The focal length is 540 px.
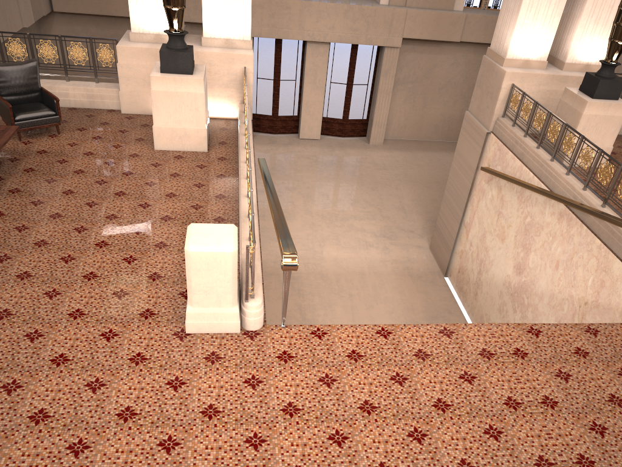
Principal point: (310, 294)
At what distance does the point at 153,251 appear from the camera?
5.28 metres

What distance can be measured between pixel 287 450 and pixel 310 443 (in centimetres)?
17

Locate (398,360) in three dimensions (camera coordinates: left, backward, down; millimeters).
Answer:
(-714, -4354, 536)

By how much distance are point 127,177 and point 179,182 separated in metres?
0.63

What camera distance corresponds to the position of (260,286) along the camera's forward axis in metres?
4.56

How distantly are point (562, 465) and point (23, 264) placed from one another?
15.7ft

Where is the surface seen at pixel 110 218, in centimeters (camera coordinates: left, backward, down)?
(213, -570, -81)

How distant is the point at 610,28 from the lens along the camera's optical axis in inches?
333

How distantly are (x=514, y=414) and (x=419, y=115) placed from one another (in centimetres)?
1389

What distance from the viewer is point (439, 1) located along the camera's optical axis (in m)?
14.1

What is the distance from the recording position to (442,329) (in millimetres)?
4725

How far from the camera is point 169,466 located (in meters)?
3.40

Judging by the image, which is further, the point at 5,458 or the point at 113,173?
the point at 113,173

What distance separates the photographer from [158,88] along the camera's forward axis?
265 inches

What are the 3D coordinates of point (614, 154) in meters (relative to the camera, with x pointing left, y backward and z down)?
(-4.90, -8.65, -2.27)

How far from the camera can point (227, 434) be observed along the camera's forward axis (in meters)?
3.63

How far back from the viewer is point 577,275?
668 cm

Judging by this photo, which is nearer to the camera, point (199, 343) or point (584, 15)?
point (199, 343)

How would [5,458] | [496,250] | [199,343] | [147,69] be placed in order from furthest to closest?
[496,250] > [147,69] > [199,343] > [5,458]

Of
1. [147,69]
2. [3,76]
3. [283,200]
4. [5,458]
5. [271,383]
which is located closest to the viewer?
[5,458]

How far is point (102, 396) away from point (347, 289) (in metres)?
6.74

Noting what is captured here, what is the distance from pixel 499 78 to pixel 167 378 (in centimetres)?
744

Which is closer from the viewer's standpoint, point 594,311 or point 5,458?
point 5,458
